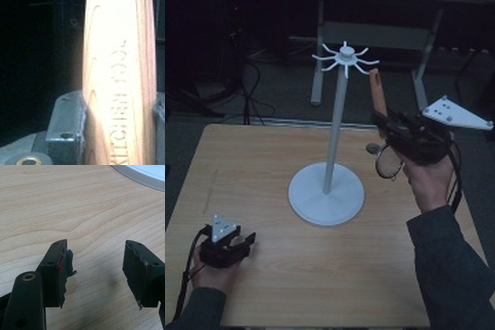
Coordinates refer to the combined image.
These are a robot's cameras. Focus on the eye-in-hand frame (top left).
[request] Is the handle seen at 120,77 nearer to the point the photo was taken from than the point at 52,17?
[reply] Yes
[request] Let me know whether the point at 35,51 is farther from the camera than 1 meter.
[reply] Yes
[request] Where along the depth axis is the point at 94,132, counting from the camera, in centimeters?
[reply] 8.8 centimeters
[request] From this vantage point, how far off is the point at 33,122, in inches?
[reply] 67.8 inches
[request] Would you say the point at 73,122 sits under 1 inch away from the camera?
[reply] No
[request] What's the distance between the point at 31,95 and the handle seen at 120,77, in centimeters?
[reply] 159.9 centimeters
